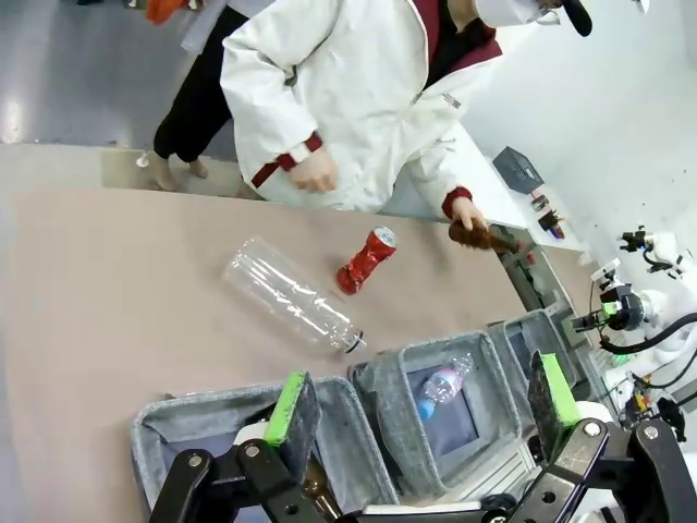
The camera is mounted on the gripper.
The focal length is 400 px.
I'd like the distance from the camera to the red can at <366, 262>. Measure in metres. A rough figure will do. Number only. 0.65
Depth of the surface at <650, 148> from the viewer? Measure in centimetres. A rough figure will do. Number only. 243
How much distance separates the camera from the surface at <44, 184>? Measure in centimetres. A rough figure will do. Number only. 126
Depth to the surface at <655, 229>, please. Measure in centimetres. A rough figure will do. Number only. 247
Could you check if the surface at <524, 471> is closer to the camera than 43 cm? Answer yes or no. No
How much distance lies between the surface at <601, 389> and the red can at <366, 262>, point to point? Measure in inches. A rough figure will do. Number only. 63
